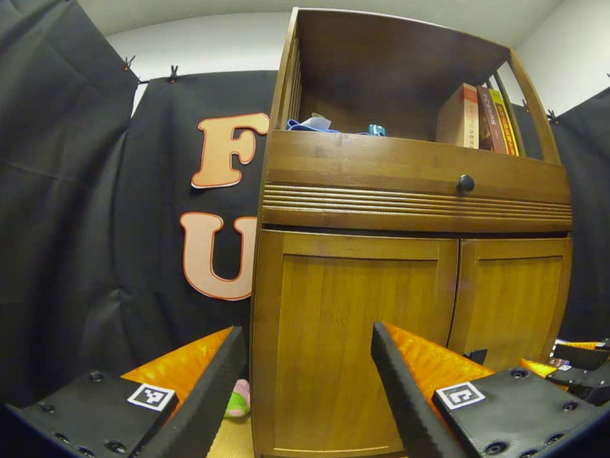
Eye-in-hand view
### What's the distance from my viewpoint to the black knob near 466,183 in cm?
33.1 cm.

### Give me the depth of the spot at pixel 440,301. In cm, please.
34.5 cm.

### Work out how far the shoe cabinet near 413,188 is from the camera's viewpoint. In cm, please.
34.9 cm.

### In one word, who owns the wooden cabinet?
Unknown

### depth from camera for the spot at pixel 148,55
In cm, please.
105.7 cm.

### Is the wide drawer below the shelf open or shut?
The drawer is shut.

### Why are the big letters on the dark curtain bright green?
They aren't green; the letters are a pale peach colour with orange-red edges.

